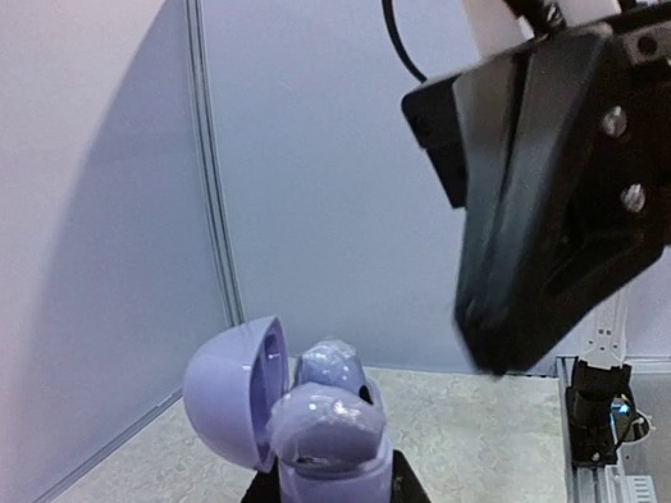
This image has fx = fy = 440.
Question: How far away does point column 515, row 335 sit from the point where this was shot?
Answer: approximately 6.5 cm

Question: How far does point column 519, row 435 lie from the point of view of this shot?
Answer: approximately 59.3 cm

Question: How far off is point column 603, row 9 from whoever took this picture?
Answer: approximately 9.9 cm

Question: Point column 391, row 278 or point column 97, row 318, which one's closer?
Answer: point column 97, row 318

Question: camera to point column 366, row 91 distance pls
Answer: approximately 77.7 cm

Question: Let me check the distance from point column 519, row 435 to point column 97, row 318.
Answer: approximately 71.9 cm

